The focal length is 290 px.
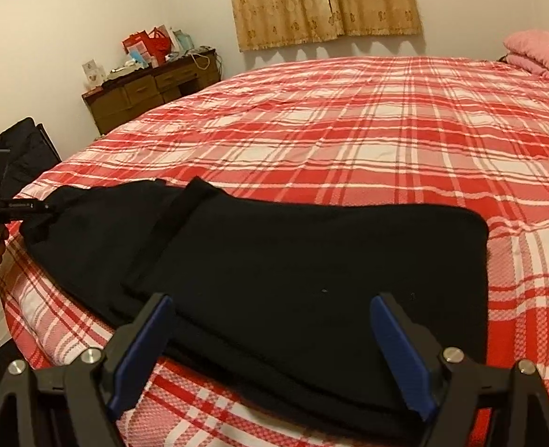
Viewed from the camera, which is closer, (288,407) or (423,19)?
(288,407)

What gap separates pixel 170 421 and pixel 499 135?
0.471 m

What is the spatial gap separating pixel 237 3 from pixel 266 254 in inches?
106.83

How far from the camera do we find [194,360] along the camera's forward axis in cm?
15.8

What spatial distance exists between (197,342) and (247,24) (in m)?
2.696

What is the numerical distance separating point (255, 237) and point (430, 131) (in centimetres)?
28.9

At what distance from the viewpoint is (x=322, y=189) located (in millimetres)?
268

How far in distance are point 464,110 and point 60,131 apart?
2566 millimetres

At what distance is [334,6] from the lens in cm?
172.0

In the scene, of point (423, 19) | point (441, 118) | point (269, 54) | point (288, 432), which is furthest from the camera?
point (269, 54)

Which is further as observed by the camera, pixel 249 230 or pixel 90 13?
pixel 90 13

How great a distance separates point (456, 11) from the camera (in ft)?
4.530

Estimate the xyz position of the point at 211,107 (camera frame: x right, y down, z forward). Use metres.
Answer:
(-0.167, -0.310, 0.719)

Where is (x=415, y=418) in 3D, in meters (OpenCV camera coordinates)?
(0.061, 0.084, 0.092)

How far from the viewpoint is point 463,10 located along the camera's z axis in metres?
1.345

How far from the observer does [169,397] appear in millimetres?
147

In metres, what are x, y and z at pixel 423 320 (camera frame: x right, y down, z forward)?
(0.074, 0.048, 0.124)

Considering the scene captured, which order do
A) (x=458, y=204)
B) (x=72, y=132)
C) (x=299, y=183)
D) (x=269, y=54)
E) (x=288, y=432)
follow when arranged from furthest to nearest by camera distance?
(x=269, y=54), (x=72, y=132), (x=299, y=183), (x=458, y=204), (x=288, y=432)

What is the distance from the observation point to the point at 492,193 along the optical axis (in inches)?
8.00

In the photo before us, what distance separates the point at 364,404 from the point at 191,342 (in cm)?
10.4

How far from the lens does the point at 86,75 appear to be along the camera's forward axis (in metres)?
1.772

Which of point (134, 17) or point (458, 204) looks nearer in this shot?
point (458, 204)

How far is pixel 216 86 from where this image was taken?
1152 mm
